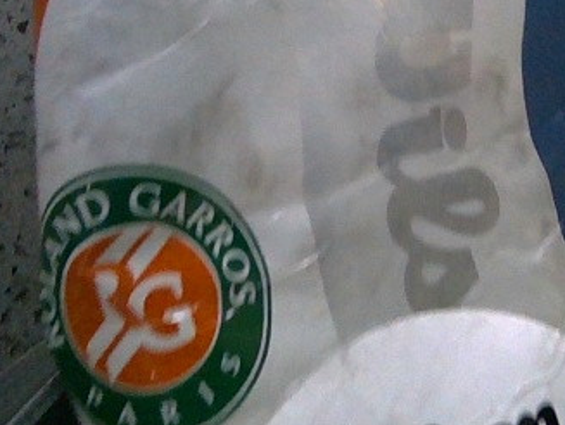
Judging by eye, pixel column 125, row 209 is 2.7 inches from the camera.
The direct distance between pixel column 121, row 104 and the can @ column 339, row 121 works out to 0.9 inches.
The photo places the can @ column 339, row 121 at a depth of 2.8 inches.
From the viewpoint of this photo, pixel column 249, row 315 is 2.8 inches away.
